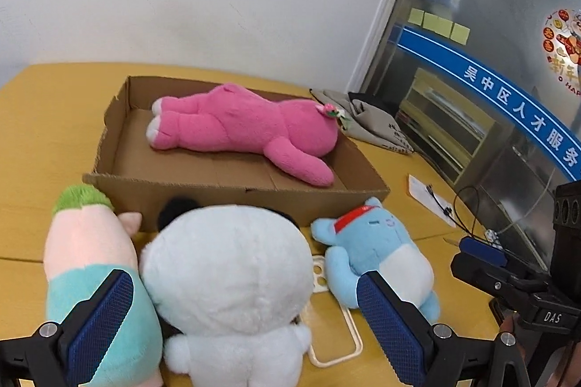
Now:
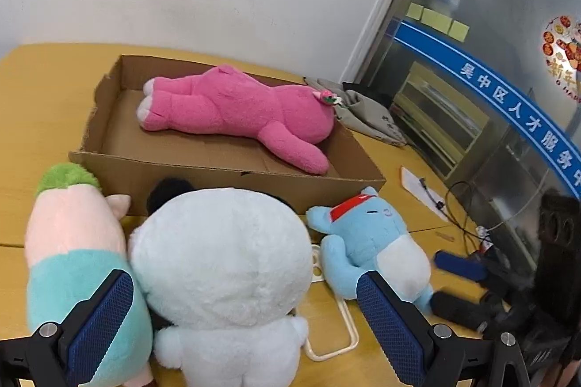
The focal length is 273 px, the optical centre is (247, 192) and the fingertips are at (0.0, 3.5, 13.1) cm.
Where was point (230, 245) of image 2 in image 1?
[232, 259]
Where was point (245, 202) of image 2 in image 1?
[246, 219]
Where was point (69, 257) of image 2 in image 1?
[85, 272]
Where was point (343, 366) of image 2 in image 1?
[347, 373]
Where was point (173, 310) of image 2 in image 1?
[181, 319]
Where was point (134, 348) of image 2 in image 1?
[144, 354]
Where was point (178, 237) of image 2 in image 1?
[185, 253]
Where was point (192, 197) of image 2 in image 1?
[198, 215]
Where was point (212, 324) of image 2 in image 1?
[217, 332]
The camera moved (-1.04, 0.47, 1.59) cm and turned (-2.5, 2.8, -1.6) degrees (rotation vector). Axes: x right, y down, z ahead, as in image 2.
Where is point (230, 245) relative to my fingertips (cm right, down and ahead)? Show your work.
Same point in image 1: (232, 259)
Lens distortion: small
Without the rotation = (232, 259) rotated by (2.5, -2.8, 1.6) degrees = (217, 246)
Shift in x = 217 − 230 = -13 px
Pixels from centre = 217 − 247 = -30 px
Depth = (focal length × move right − pixels from centre × move ahead) / shift = (273 × (-1.04) − (-30) × 1.59) / (-13) = (-283.92 − (-47.7)) / (-13) = -236.22 / (-13) = 18.2 cm
Right of the camera = (x − centre x) × depth / focal length = (230 − 247) × 18.2 / 273 = -1.1 cm
Down from the camera = (y − centre y) × depth / focal length = (245 − 192) × 18.2 / 273 = 3.5 cm
From the fingertips = (right, down, depth) − fingertips = (-1.1, 3.5, 18.2) − (0.0, 3.5, 13.1) = (-1.1, 0.0, 5.1) cm
Between the fingers? no
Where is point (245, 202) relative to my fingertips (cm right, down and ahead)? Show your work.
Same point in image 1: (246, 219)
Lens distortion: small
Without the rotation = (246, 219) rotated by (2.5, -2.8, 1.6) degrees = (232, 207)
Shift in x = 232 − 245 = -13 px
Pixels from centre = 232 − 247 = -15 px
Depth = (focal length × move right − pixels from centre × move ahead) / shift = (273 × (-1.04) − (-15) × 1.59) / (-13) = (-283.92 − (-23.85)) / (-13) = -260.07 / (-13) = 20.0 cm
Right of the camera = (x − centre x) × depth / focal length = (245 − 247) × 20.0 / 273 = -0.1 cm
Down from the camera = (y − centre y) × depth / focal length = (202 − 192) × 20.0 / 273 = 0.7 cm
From the fingertips = (right, down, depth) − fingertips = (-0.1, 0.7, 20.0) − (0.0, 3.5, 13.1) = (-0.1, -2.8, 6.9) cm
Between the fingers? no
